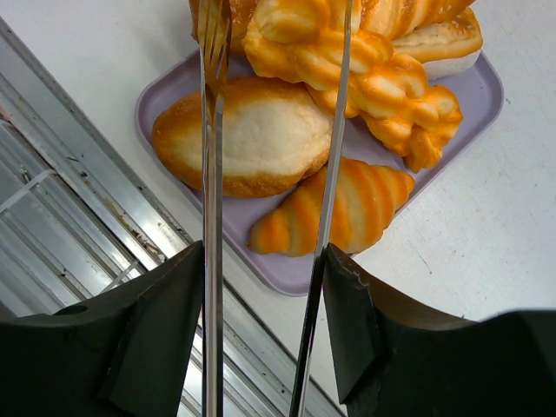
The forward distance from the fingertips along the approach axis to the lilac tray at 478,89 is 238 mm.
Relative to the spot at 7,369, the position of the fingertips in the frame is higher.
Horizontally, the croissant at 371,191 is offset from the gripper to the right.
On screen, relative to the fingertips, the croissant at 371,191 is higher.
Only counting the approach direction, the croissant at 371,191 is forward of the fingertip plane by 102 mm.
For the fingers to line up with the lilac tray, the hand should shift 210 mm right.
